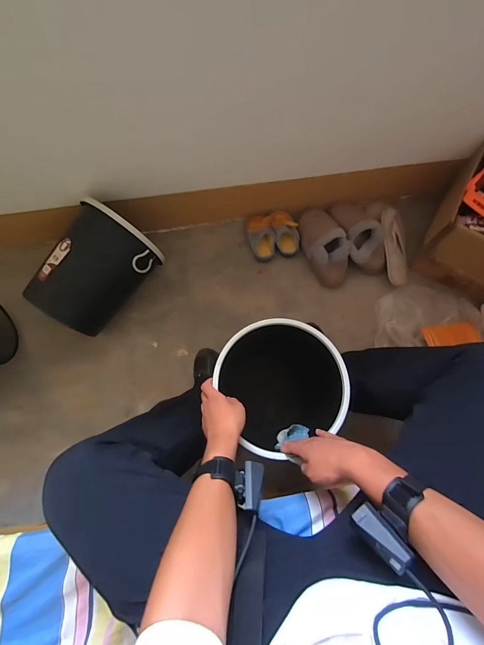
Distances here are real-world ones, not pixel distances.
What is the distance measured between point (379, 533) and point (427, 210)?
102.7 cm

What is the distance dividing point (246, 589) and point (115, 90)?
115.7cm

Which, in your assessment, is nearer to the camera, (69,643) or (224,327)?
(69,643)

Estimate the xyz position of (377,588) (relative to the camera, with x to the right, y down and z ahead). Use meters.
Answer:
(0.163, 0.321, 0.362)

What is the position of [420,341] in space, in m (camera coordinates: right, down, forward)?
(0.528, 0.057, 0.884)

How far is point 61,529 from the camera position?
0.389 meters

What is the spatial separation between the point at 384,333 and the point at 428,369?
406mm

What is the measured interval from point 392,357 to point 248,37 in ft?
2.716

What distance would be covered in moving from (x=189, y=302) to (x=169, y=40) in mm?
673

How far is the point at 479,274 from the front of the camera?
832mm

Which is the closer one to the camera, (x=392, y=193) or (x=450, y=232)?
(x=450, y=232)

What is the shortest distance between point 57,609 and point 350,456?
53.1 cm

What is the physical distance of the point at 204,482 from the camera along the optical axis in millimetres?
406

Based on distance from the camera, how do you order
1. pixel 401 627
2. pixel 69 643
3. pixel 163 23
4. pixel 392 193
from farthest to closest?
pixel 392 193 > pixel 163 23 > pixel 69 643 > pixel 401 627

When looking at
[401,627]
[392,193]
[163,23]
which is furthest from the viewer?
[392,193]

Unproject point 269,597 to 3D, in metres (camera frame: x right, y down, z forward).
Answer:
(0.032, 0.317, 0.345)

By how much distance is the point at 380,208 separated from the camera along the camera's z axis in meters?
0.976

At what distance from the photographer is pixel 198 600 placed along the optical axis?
29.0 centimetres

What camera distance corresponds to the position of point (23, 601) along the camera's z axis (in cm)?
47.9

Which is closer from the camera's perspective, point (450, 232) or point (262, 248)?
point (450, 232)

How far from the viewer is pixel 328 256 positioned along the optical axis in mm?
926

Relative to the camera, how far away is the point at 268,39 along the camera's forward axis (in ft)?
2.381

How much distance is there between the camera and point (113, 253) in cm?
85.7
